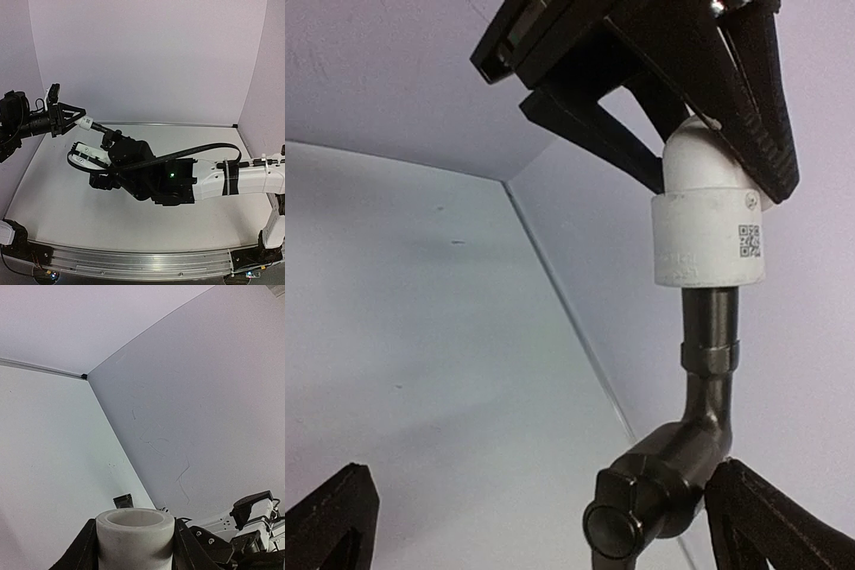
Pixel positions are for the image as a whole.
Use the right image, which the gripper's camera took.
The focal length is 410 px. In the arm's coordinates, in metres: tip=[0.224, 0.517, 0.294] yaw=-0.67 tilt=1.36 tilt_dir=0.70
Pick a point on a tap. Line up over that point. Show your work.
Tap: at (709, 404)
Where the gripper would land: (295, 546)
Error right in the picture ≈ 0.032 m
Error up in the picture ≈ 0.021 m
Picture right, in the arm's axes = (cos(yaw), sin(yaw)) = (cos(-0.67), sin(-0.67)) = (0.784, -0.621)
Picture up, in the arm's axes = (-sin(yaw), cos(yaw)) = (0.621, 0.784)
Move = error right × picture right + error up × picture up = 0.032 × (0.784, -0.621) + 0.021 × (0.621, 0.784) = (0.038, -0.003) m
Goal = tip + move = (0.224, 0.517) + (0.038, -0.003) = (0.262, 0.514) m
Length of the move = √(0.038² + (-0.003)²) = 0.038 m
Lined up before moving (within 0.02 m)? 0.038 ≥ 0.02, so no
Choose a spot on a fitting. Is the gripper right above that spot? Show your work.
Fitting: at (705, 244)
Where the gripper would land: (295, 546)
Error right in the picture ≈ 0.007 m
Error up in the picture ≈ 0.052 m
Picture right, in the arm's axes = (cos(yaw), sin(yaw)) = (cos(-0.67), sin(-0.67)) = (0.784, -0.621)
Picture up, in the arm's axes = (-sin(yaw), cos(yaw)) = (0.621, 0.784)
Move = error right × picture right + error up × picture up = 0.007 × (0.784, -0.621) + 0.052 × (0.621, 0.784) = (0.038, 0.036) m
Goal = tip + move = (0.224, 0.517) + (0.038, 0.036) = (0.262, 0.553) m
Length of the move = √(0.038² + 0.036²) = 0.052 m
Lined up (within 0.02 m)? 0.052 ≥ 0.02, so no
